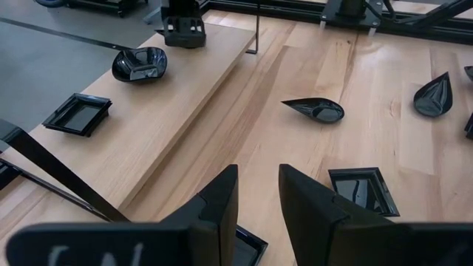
how far r the fingers from the glossy black teardrop plate @ (324, 111)
Report lengths in m. Format: JSON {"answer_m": 0.280}
What's the depth of the square plate @ (358, 183) in this frame (m)? Format: JSON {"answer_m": 0.294}
How far do I need to slide sideways to line up with the square plate @ (358, 183) (m)? Format: JSON Use signs: + is right. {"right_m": 0.138}
Determine the vertical component, in the gripper camera image, of the square plate @ (358, 183)'s offset from the gripper's pointing line. Report lengths in m. Format: JSON Use signs: + is down. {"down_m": 0.101}
